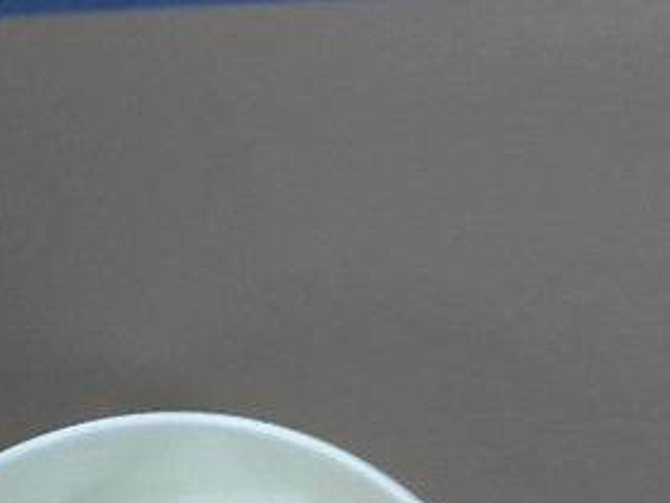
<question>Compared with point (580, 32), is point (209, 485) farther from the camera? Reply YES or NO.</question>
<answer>NO</answer>
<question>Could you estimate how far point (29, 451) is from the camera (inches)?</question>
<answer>roughly 7.0 inches</answer>
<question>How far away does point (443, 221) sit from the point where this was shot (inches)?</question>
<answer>roughly 9.4 inches</answer>
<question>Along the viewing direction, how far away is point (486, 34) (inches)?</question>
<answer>roughly 9.9 inches</answer>
